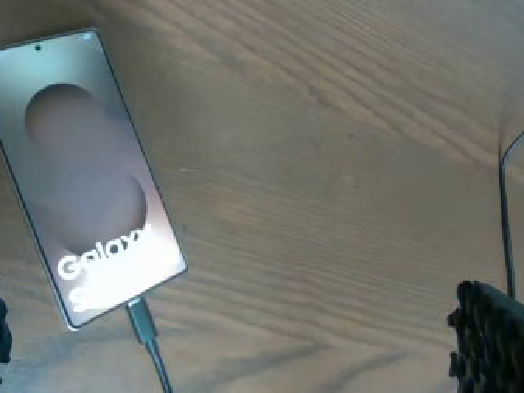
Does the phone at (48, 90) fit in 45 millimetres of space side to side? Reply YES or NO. NO
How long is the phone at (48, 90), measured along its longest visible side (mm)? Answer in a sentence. Lengthwise, the phone at (48, 90) comes in at around 160 millimetres.
